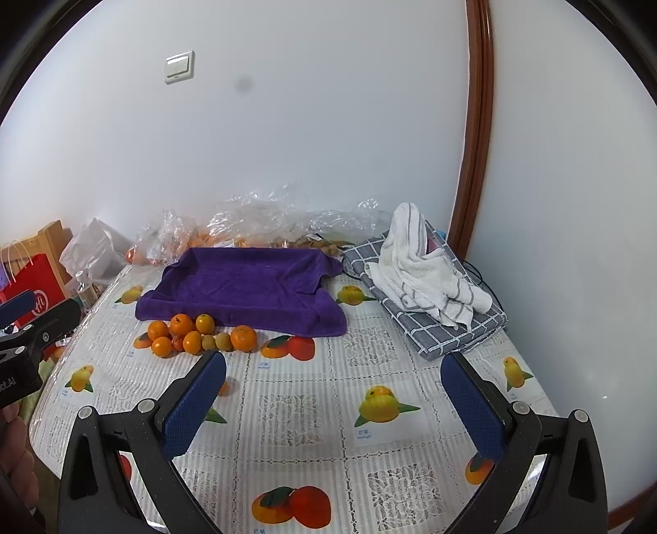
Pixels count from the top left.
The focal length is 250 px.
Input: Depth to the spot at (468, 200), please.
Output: 61.6 centimetres
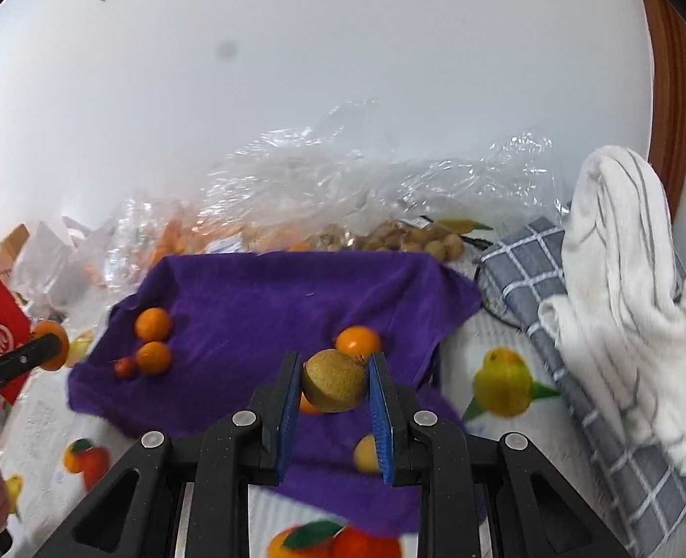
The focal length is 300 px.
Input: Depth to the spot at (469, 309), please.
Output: 25.7 centimetres
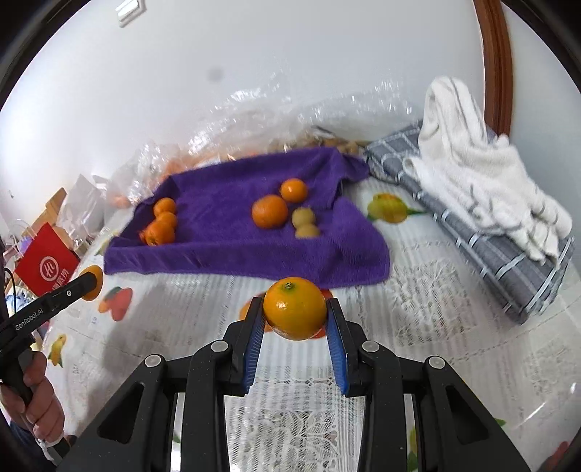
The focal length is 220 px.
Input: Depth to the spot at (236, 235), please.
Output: 26.1 centimetres
